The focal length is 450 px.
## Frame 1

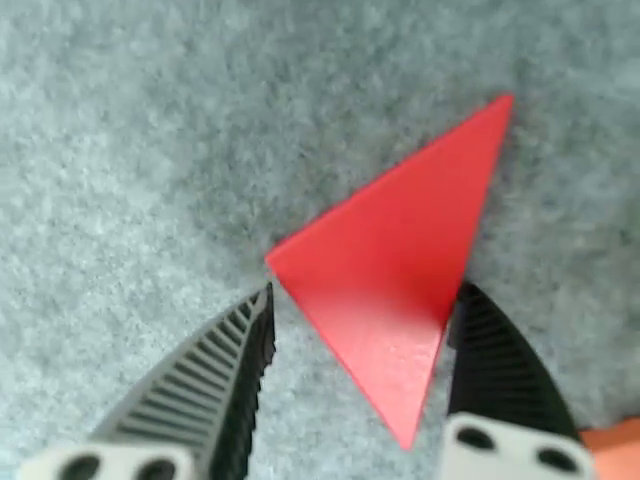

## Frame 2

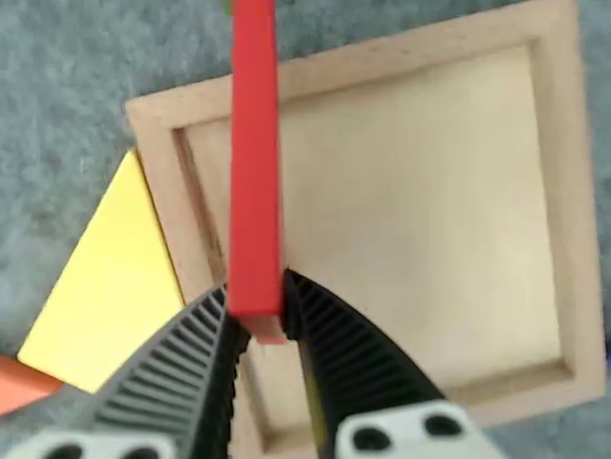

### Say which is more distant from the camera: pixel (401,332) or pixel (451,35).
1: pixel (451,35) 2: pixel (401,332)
2

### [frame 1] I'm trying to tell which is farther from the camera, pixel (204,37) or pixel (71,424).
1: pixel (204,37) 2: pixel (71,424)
2

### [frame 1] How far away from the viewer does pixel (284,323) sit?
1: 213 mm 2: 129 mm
2

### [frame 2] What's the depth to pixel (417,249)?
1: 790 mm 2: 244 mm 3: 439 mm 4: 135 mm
4

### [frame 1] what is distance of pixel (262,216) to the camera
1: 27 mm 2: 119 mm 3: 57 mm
2

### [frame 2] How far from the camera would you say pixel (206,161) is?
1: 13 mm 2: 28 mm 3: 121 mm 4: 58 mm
3

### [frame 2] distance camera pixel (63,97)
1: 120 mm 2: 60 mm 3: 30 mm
1

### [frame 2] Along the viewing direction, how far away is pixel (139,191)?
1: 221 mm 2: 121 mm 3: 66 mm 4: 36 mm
2

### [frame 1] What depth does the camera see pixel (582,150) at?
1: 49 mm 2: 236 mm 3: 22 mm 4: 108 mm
4

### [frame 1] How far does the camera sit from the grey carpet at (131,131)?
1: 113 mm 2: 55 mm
1

